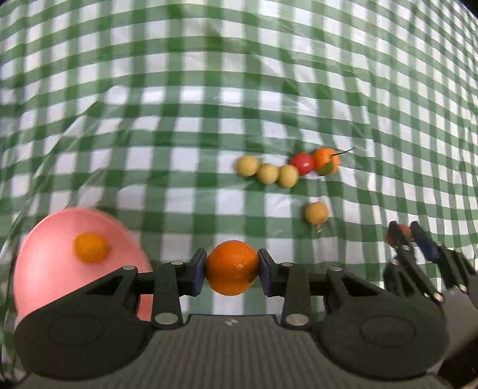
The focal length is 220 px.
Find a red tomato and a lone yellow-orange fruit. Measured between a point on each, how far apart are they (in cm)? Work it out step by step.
Red tomato: at (302, 163), depth: about 26.1 cm
Lone yellow-orange fruit: at (316, 212), depth: about 24.0 cm
Difference across the image: about 6.0 cm
Depth difference = 26.1 - 24.0 = 2.1 cm
Straight-line distance = sqrt(difference across the image^2 + depth difference^2) = sqrt(6.0^2 + 2.1^2) = 6.4 cm
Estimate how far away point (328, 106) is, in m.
0.31
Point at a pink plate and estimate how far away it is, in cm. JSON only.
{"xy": [45, 248], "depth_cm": 18.5}
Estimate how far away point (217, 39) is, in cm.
26.6
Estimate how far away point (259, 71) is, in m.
0.29
